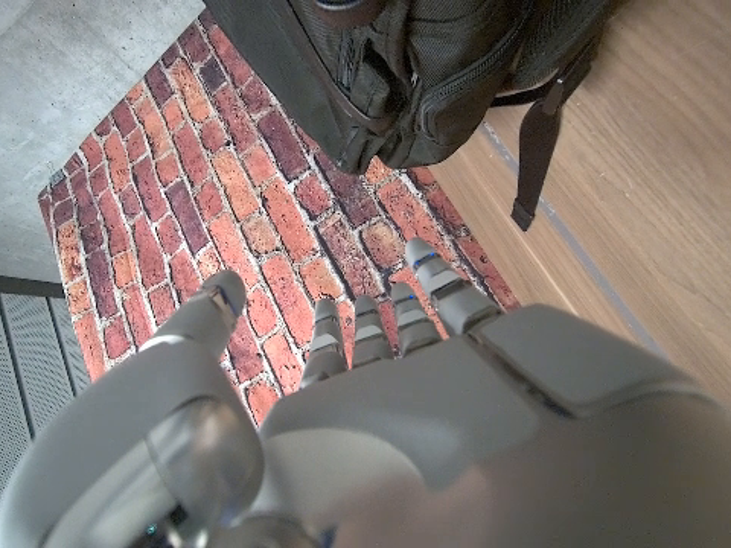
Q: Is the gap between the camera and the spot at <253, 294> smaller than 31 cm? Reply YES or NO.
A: NO
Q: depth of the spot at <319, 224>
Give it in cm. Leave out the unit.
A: 68.3
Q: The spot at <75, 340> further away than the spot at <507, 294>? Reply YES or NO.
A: YES
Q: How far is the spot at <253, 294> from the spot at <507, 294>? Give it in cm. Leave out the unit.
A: 47.4
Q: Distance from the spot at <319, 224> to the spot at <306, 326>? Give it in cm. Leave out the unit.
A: 19.1
